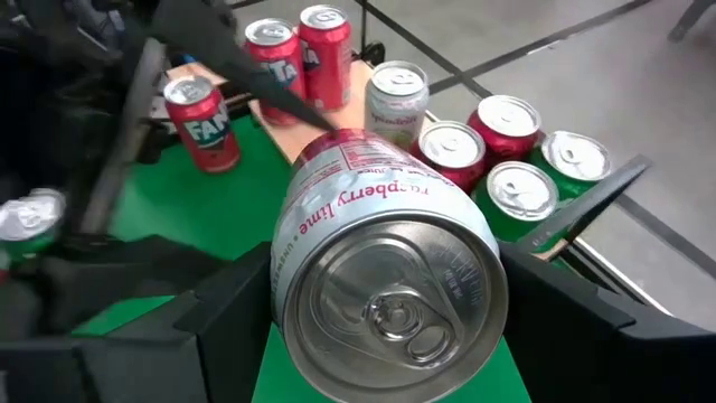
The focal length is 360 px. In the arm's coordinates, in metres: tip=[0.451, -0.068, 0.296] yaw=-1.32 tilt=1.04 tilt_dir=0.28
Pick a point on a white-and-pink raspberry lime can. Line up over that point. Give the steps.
White-and-pink raspberry lime can: at (380, 263)
Going straight down, the gripper lands at: (389, 259)
Offset right in the image: about -0.003 m
Offset up in the image: about -0.014 m
Image right, in the arm's axes = (cos(yaw), sin(yaw)) = (cos(-1.32), sin(-1.32)) = (0.248, -0.969)
Image up, in the arm's axes = (-sin(yaw), cos(yaw)) = (0.969, 0.248)
Move = offset right * image right + offset up * image up = -0.003 * (0.248, -0.969) + (-0.014) * (0.969, 0.248) = (-0.014, -0.001) m
Goal = tip + move = (0.451, -0.068) + (-0.014, -0.001) = (0.437, -0.069) m
Distance to move = sqrt((-0.014)^2 + (-0.001)^2) = 0.014 m
Already lined up (within 0.02 m)? 0.014 < 0.02, so yes
